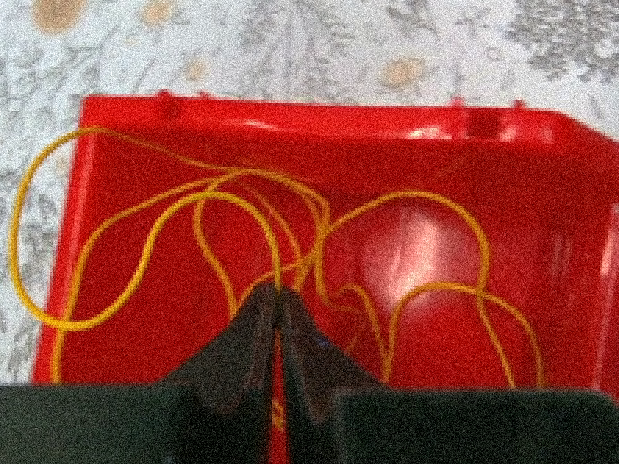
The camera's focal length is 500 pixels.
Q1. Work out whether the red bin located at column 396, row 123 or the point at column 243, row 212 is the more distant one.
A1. The point at column 243, row 212 is further.

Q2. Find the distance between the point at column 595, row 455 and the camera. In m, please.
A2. I'd estimate 0.032 meters.

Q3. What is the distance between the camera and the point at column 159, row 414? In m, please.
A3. Its depth is about 0.032 meters.

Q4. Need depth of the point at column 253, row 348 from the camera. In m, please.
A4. Depth: 0.095 meters.

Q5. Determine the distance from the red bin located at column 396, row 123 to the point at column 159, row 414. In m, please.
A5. It comes to 0.109 meters.

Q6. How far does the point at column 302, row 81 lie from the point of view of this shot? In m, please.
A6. Roughly 0.222 meters from the viewpoint.

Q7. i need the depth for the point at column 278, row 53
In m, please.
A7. Maybe 0.227 meters.

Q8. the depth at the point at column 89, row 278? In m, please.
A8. Looks like 0.157 meters.

